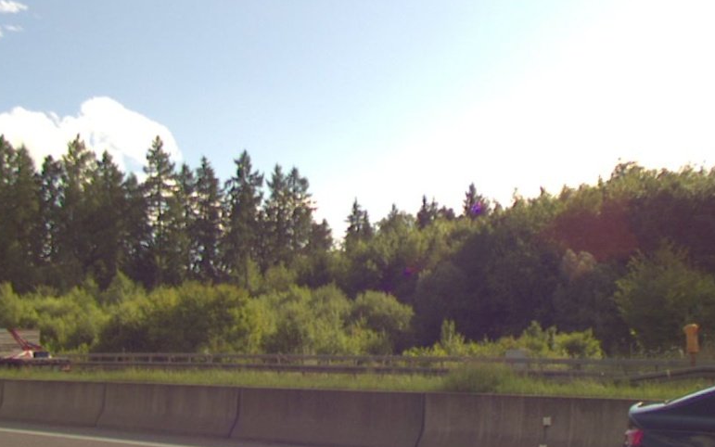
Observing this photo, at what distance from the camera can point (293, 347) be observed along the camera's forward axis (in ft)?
147

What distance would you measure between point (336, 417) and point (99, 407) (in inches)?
219

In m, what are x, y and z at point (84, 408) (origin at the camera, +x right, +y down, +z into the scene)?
(-5.07, 3.32, 16.70)

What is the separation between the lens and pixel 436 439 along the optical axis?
38.6 ft

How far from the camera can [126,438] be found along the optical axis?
14768mm

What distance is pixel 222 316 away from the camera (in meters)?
49.7

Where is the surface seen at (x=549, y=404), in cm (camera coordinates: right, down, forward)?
(229, 211, 1099)

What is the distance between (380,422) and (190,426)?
3.76m

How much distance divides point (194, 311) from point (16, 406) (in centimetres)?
3218

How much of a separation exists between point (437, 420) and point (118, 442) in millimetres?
5304

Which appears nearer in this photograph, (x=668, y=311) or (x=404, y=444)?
(x=404, y=444)

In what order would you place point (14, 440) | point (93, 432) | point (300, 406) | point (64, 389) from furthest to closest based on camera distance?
point (64, 389) → point (93, 432) → point (14, 440) → point (300, 406)

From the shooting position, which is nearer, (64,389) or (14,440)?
(14,440)

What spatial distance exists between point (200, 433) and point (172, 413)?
955mm

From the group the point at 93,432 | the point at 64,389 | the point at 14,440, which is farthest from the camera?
the point at 64,389

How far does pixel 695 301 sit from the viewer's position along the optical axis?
44.2 m

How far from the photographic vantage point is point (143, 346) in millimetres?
49746

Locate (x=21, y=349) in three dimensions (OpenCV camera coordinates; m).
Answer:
(-14.90, 5.36, 40.04)

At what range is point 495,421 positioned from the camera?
1137cm

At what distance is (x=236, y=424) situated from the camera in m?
14.1

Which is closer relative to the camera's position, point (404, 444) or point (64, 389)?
point (404, 444)

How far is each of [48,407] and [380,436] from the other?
318 inches

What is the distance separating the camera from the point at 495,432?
11327 mm
